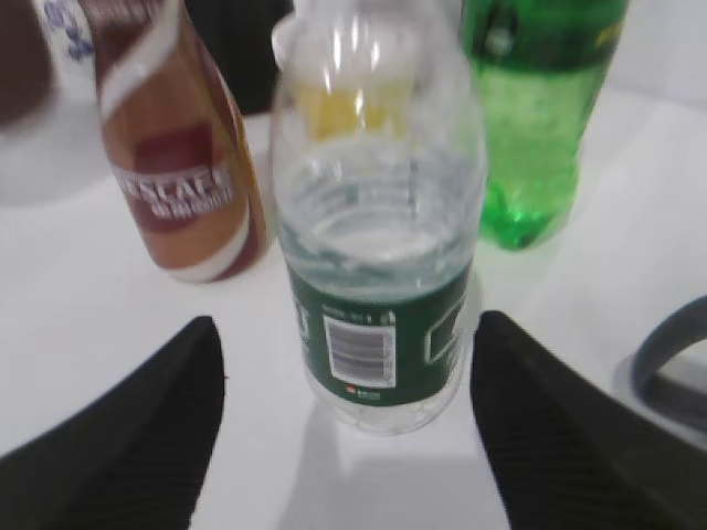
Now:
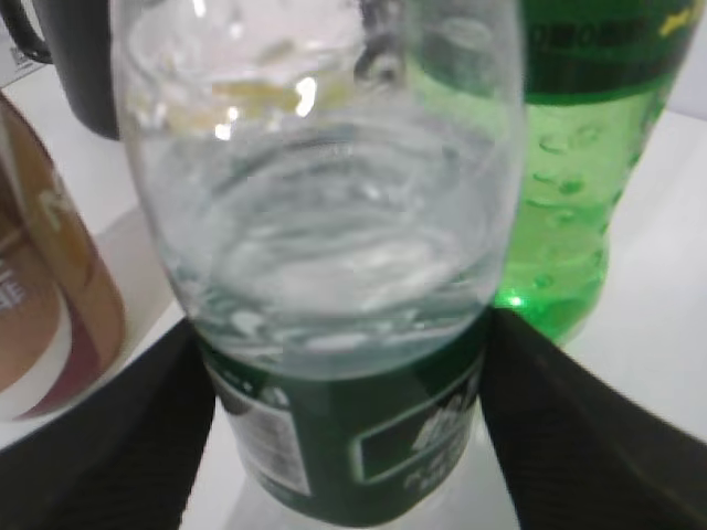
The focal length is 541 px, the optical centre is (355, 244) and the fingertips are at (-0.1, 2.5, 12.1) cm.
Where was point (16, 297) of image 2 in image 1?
[229, 195]
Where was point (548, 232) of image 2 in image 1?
[540, 157]
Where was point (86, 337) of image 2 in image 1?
[253, 232]
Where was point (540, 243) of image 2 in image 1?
[535, 164]
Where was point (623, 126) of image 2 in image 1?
[580, 90]
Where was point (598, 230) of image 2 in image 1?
[570, 154]
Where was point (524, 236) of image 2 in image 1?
[526, 160]
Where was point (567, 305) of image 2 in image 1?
[551, 211]
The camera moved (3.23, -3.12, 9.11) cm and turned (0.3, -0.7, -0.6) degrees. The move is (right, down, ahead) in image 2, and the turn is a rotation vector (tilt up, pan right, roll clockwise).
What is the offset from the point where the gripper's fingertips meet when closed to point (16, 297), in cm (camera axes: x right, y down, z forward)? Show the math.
In image 1: (229, 195)
Lens distortion: small
Without the rotation = (229, 195) rotated by (-0.3, 0.7, 0.6) degrees = (237, 197)
Disparity in x = 237 - 16 = 221 px
Pixels from centre = 237 - 355 = -118 px
Depth = (focal length * move right - pixels from centre * move ahead) / disparity = (541 * 3.23 - (-118) * 9.11) / 221 = (1747.43 - (-1074.98)) / 221 = 2822.41 / 221 = 12.8 cm
Right of the camera = (x - centre x) * depth / focal length = (16 - 355) * 12.8 / 541 = -8.0 cm
Down from the camera = (y - centre y) * depth / focal length = (297 - 244) * 12.8 / 541 = 1.3 cm
From the fingertips = (right, down, depth) - fingertips = (-8.0, 1.3, 12.8) - (-0.1, 2.5, 12.1) = (-7.9, -1.2, 0.7) cm
Would the fingertips close on that exact spot? no
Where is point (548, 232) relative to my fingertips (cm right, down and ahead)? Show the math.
In image 1: (540, 157)
Lens distortion: small
Without the rotation = (540, 157) rotated by (-0.3, 0.7, 0.6) degrees = (548, 162)
Disparity in y = 162 - 232 = -70 px
Pixels from centre = 162 - 244 = -82 px
Depth = (focal length * move down - pixels from centre * move ahead) / disparity = (541 * (-3.12) - (-82) * 9.11) / (-70) = (-1687.92 - (-747.02)) / (-70) = -940.9 / (-70) = 13.4 cm
Right of the camera = (x - centre x) * depth / focal length = (548 - 355) * 13.4 / 541 = 4.8 cm
Down from the camera = (y - centre y) * depth / focal length = (232 - 244) * 13.4 / 541 = -0.3 cm
From the fingertips = (right, down, depth) - fingertips = (4.8, -0.3, 13.4) - (-0.1, 2.5, 12.1) = (4.9, -2.8, 1.3) cm
Would the fingertips close on that exact spot? no
